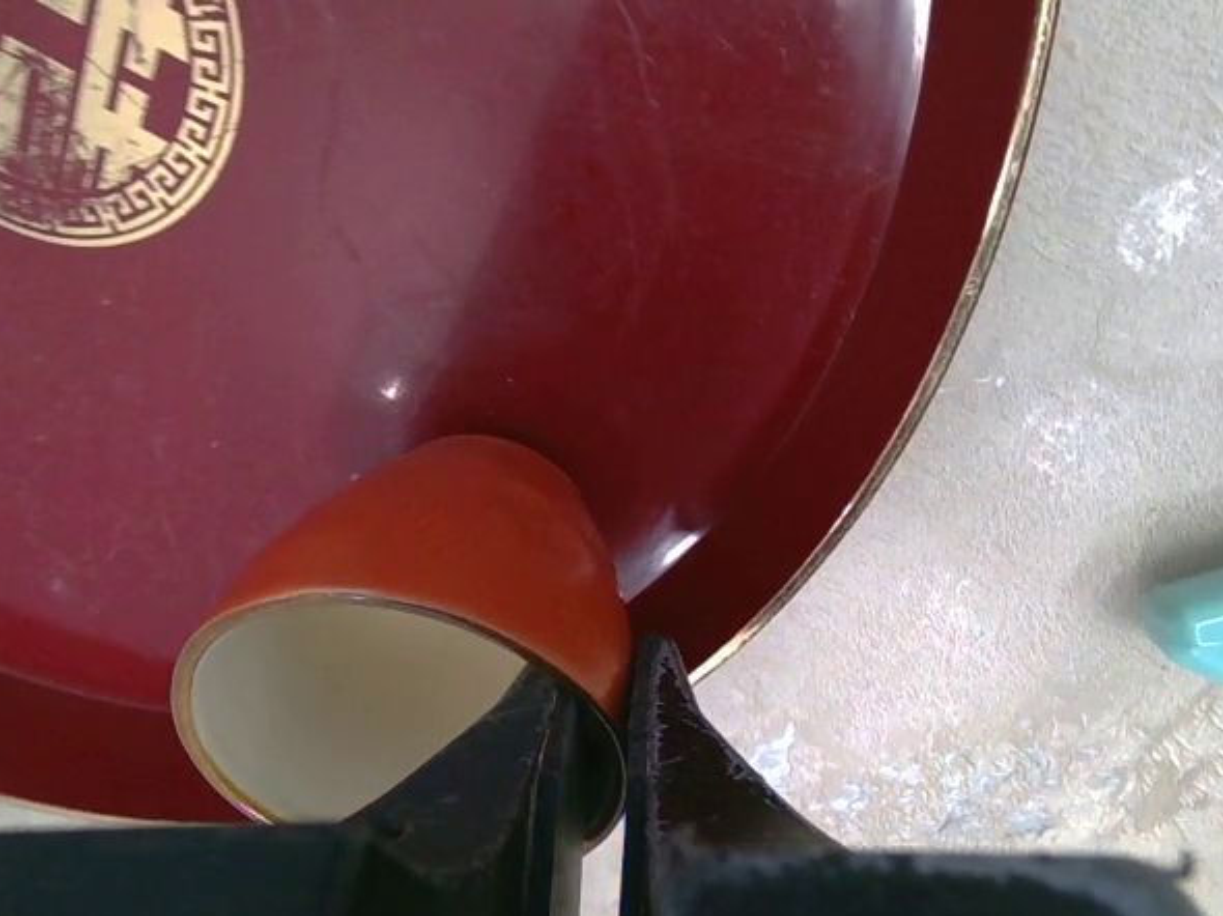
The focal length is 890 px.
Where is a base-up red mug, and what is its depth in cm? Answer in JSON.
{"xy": [430, 589], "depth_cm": 10.8}
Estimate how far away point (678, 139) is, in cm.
13.8
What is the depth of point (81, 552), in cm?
18.5
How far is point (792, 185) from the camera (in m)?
0.139
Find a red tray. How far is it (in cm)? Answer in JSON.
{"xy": [204, 247], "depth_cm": 15.3}
